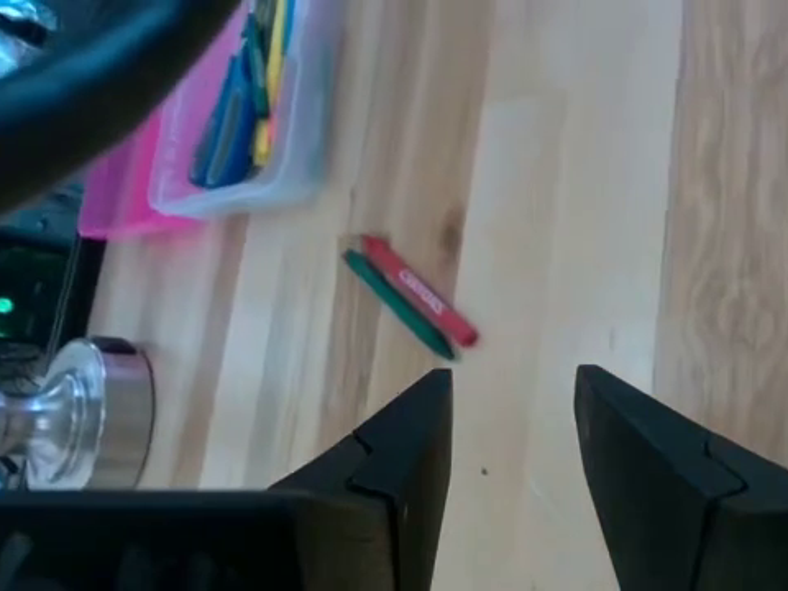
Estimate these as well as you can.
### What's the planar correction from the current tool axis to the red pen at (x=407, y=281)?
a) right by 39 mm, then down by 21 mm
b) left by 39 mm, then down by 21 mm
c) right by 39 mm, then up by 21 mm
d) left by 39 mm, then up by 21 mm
b) left by 39 mm, then down by 21 mm

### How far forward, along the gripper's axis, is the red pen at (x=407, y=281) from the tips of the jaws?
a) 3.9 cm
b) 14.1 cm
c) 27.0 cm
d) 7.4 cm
b) 14.1 cm

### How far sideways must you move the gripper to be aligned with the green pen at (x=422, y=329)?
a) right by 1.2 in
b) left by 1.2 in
b) left by 1.2 in

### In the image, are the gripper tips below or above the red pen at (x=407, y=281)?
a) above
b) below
b) below

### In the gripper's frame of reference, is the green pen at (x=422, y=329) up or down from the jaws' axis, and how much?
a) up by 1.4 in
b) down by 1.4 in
b) down by 1.4 in

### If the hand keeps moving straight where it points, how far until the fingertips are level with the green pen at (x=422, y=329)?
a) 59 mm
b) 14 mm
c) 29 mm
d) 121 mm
d) 121 mm

